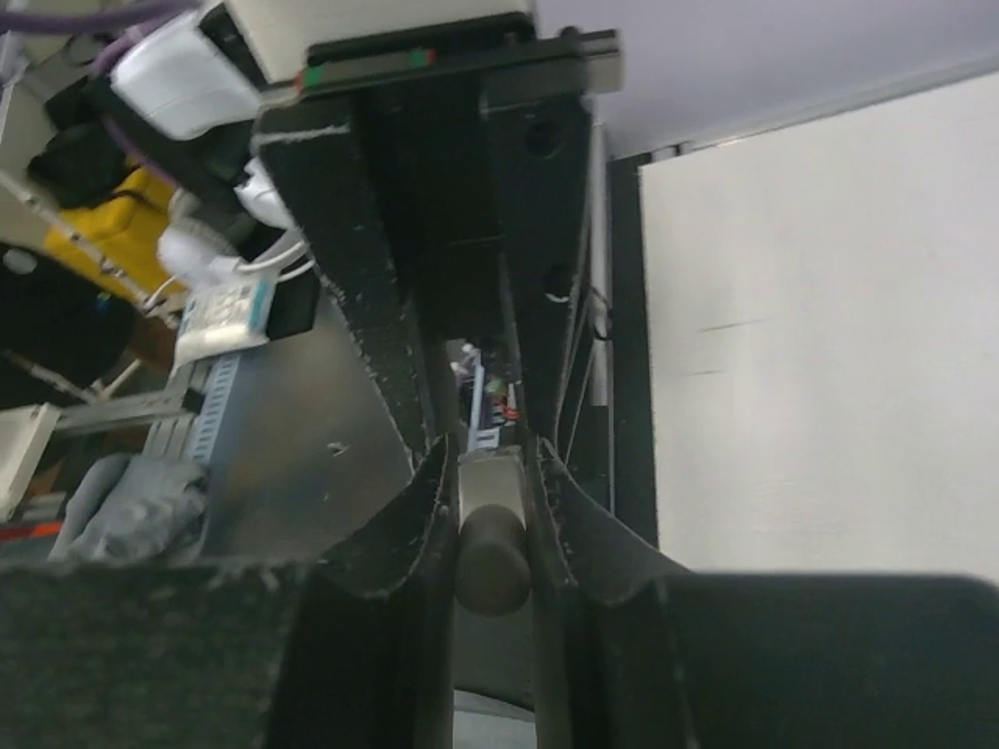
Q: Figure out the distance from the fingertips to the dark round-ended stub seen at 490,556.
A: 3.8 centimeters
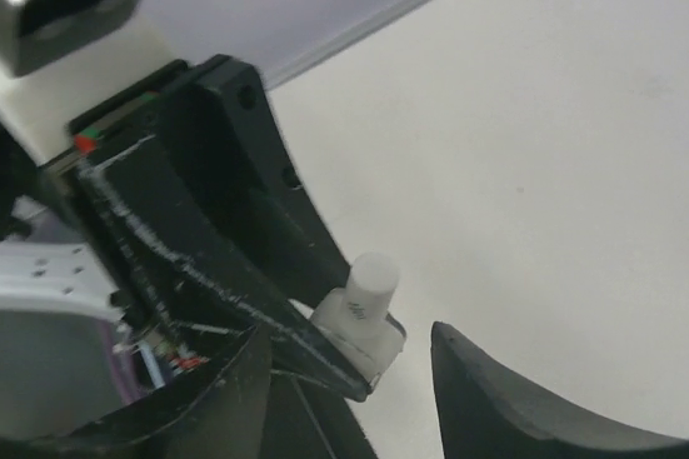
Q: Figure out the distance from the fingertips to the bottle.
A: 2.2 centimeters
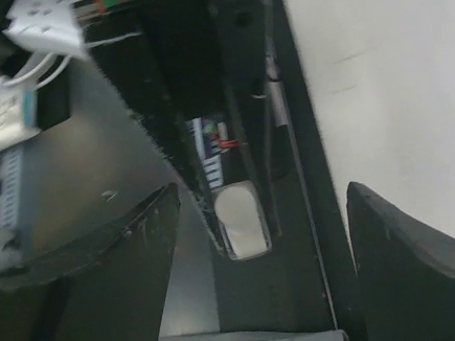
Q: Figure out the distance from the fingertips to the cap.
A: 3.7 centimeters
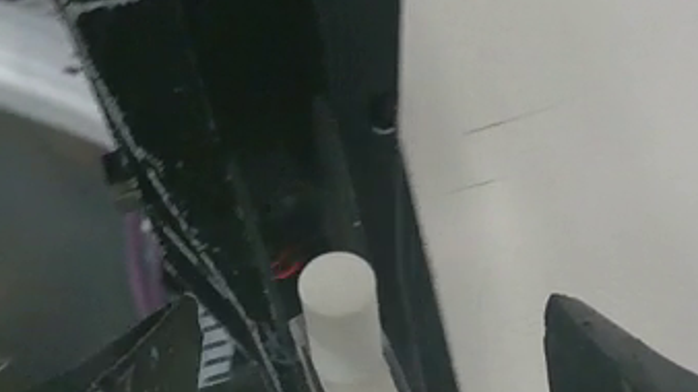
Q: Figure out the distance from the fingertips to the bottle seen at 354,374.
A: 2.8 centimeters
